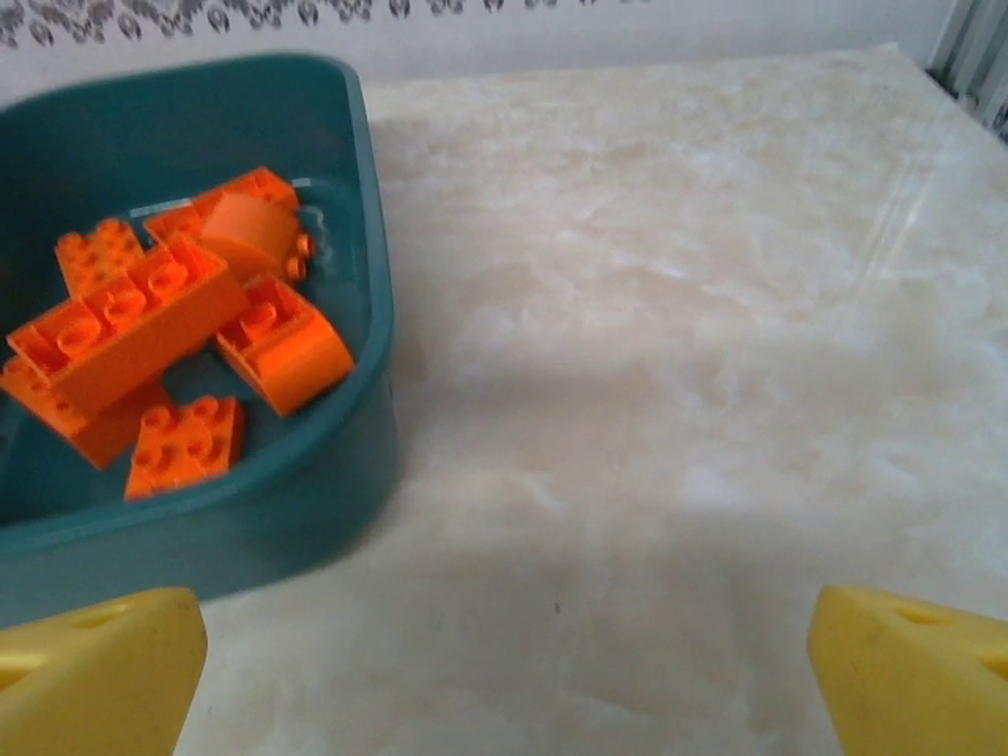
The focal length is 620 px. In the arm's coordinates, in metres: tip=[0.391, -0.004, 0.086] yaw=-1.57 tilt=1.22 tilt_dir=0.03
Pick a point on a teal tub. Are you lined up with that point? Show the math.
Teal tub: pixel (238, 522)
Spot straight below the gripper: (533, 749)
Offset right in the image: about -0.061 m
Offset up in the image: about 0.033 m
Image right, in the arm's axes = (cos(yaw), sin(yaw)) = (cos(-1.57), sin(-1.57)) = (0.001, -1.000)
Image up, in the arm's axes = (-sin(yaw), cos(yaw)) = (1.000, 0.001)
Move = offset right * image right + offset up * image up = -0.061 * (0.001, -1.000) + 0.033 * (1.000, 0.001) = (0.033, 0.061) m
Goal = tip + move = (0.391, -0.004) + (0.033, 0.061) = (0.424, 0.057) m
Length of the move = sqrt(0.033^2 + 0.061^2) = 0.069 m
Lined up (within 0.02 m)? 0.069 >= 0.02, so no
